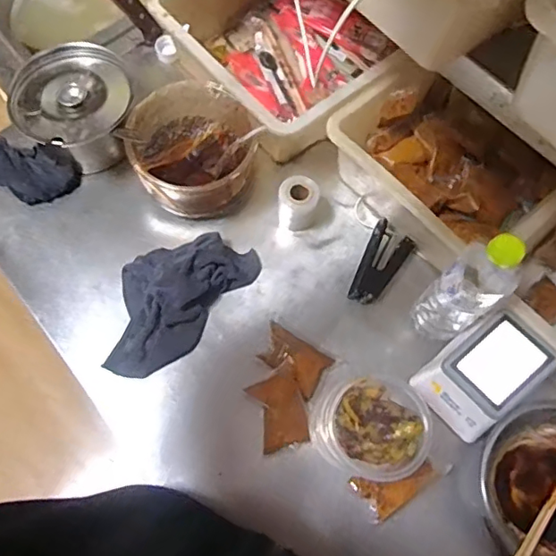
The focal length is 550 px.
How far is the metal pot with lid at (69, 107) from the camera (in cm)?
80.6
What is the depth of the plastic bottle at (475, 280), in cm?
62.9
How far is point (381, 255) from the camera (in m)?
0.740
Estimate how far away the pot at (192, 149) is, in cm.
77.9
